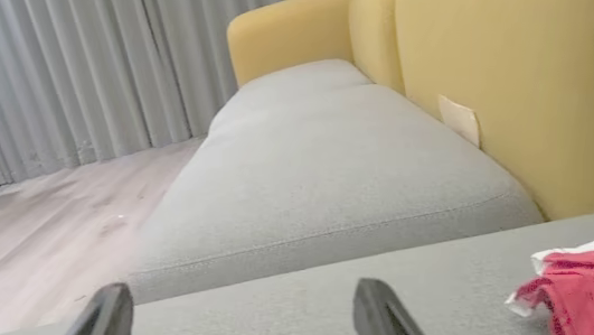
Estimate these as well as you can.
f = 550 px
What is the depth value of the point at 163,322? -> About 42.8 centimetres
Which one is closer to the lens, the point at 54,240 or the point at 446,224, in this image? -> The point at 446,224
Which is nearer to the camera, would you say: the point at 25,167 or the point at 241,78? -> The point at 241,78
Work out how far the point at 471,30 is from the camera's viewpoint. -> About 94.7 centimetres
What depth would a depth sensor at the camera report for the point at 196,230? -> About 73.6 centimetres
